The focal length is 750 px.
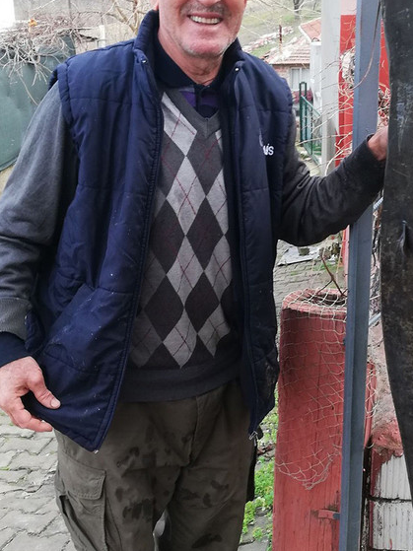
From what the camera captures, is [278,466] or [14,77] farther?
[14,77]

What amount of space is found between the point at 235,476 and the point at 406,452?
1.02 m

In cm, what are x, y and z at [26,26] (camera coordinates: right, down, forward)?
(-312, -433, 1344)

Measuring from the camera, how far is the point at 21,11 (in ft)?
63.9

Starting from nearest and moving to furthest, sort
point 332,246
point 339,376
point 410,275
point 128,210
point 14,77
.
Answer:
point 410,275 < point 128,210 < point 339,376 < point 332,246 < point 14,77

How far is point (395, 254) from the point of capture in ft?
5.04

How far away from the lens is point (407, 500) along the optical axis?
2.89 m

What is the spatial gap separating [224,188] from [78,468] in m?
0.96

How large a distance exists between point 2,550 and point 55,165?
248 centimetres

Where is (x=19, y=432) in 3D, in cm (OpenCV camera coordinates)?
(-131, 111, 534)

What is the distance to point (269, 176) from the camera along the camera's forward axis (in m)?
2.34

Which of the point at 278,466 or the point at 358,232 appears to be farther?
the point at 278,466

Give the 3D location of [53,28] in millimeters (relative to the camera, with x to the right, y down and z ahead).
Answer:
(-2664, -4335, 13530)

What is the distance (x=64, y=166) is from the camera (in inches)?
85.1

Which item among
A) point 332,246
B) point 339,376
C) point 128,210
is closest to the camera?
point 128,210

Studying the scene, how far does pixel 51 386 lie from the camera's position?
220cm

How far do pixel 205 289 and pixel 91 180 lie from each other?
455 millimetres

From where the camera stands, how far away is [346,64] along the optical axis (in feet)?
13.9

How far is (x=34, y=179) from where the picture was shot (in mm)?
2130

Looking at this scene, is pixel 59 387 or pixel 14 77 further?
pixel 14 77

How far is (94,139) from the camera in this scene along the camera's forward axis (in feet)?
6.88

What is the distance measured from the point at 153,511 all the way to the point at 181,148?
1206mm

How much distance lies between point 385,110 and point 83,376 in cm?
199
